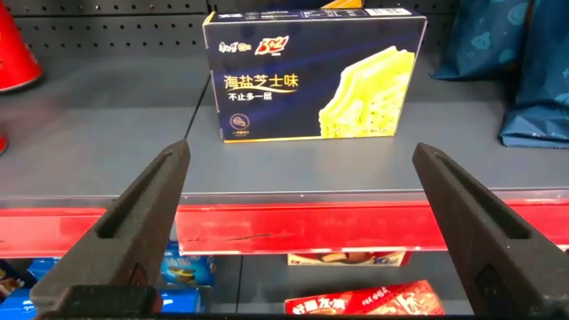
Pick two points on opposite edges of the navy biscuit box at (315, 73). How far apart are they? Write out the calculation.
True size ≈ 16.7 cm
Opposite edges: (212, 77), (412, 70)
Apparent size = √((412 − 212)² + (77 − 70)²) = 200 px
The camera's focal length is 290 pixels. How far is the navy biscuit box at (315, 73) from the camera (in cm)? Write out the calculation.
Distance from the camera = focal length × true size ÷ apparent size = 290 × 16.7 ÷ 200 = 24.2 cm
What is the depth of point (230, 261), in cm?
63.8
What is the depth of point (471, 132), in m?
0.284
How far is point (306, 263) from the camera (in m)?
0.631
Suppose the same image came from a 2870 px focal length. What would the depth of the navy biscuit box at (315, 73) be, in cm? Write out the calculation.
Distance from the camera = focal length × true size ÷ apparent size = 2870 × 16.7 ÷ 200 = 239.6 cm
